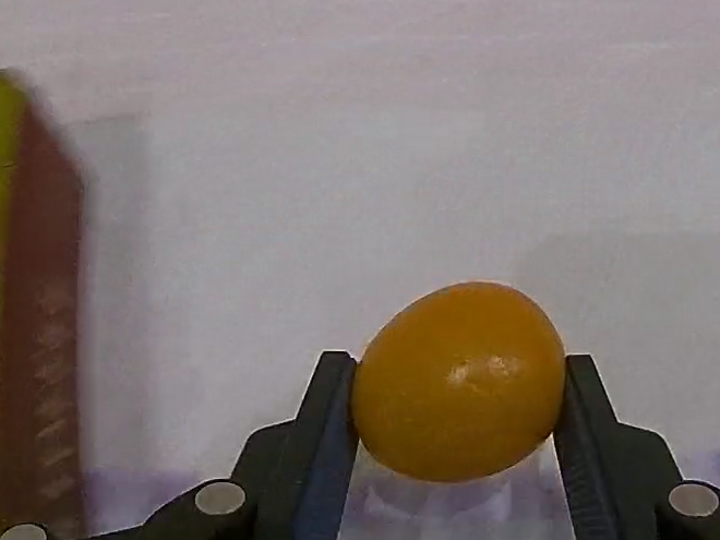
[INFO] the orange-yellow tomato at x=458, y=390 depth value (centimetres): 10.3
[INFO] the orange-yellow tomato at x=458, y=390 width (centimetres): 3.5
